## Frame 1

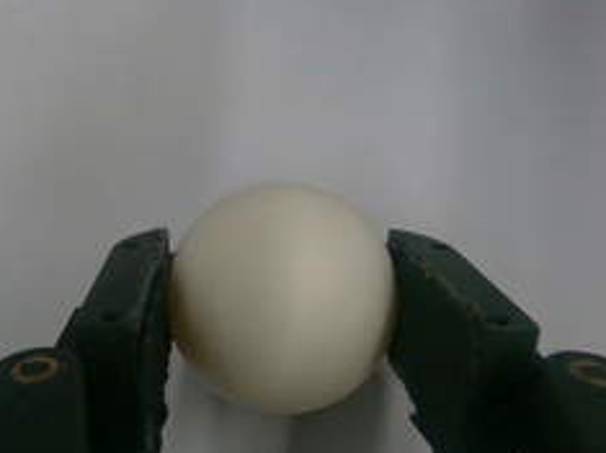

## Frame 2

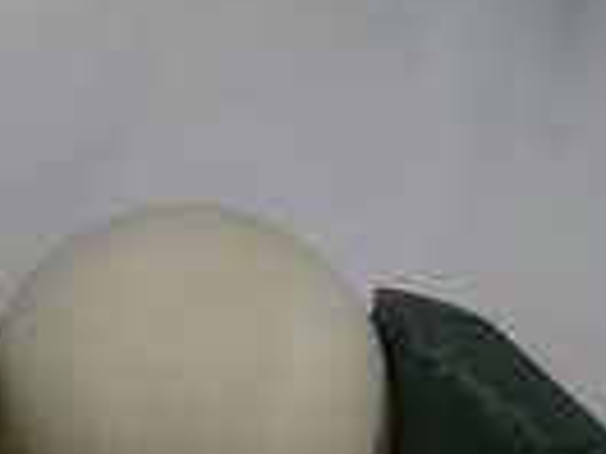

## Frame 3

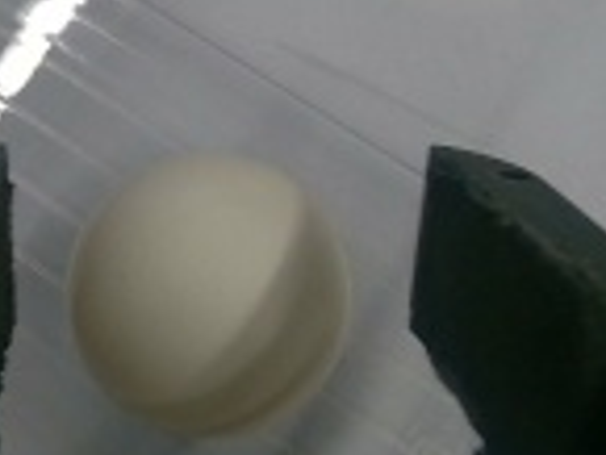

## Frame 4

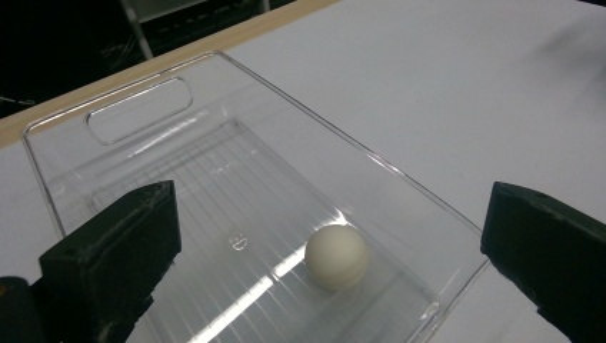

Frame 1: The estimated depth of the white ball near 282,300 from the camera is 3.0 inches.
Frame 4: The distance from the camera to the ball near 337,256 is 7.6 inches.
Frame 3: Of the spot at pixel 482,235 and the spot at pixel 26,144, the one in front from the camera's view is the spot at pixel 482,235.
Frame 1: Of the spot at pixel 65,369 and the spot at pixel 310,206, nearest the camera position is the spot at pixel 65,369.
